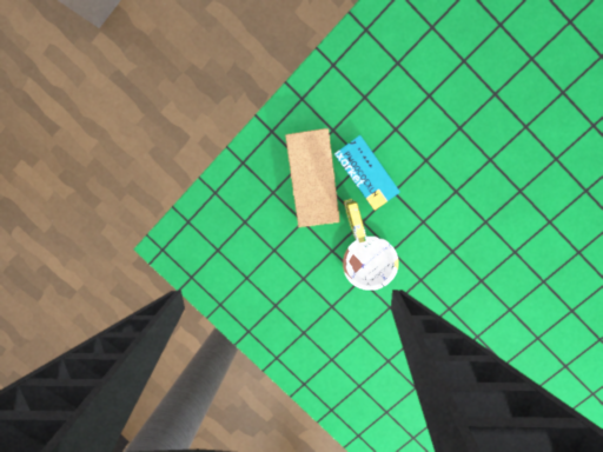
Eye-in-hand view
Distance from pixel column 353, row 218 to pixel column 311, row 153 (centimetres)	8.4 centimetres
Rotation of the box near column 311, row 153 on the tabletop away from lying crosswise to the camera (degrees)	82 degrees
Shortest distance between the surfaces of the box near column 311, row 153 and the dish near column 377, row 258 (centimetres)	2.9 centimetres
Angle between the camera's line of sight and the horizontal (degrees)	81 degrees
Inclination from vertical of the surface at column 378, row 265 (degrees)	90 degrees
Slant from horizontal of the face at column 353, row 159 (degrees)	0 degrees
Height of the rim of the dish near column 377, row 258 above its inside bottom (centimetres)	1.0 centimetres
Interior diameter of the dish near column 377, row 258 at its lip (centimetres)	5.3 centimetres
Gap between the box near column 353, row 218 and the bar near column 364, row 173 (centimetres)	1.3 centimetres
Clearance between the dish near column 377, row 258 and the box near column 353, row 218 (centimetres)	0.5 centimetres
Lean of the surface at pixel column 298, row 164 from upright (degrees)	90 degrees
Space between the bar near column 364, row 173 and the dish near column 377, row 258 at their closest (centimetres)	3.0 centimetres
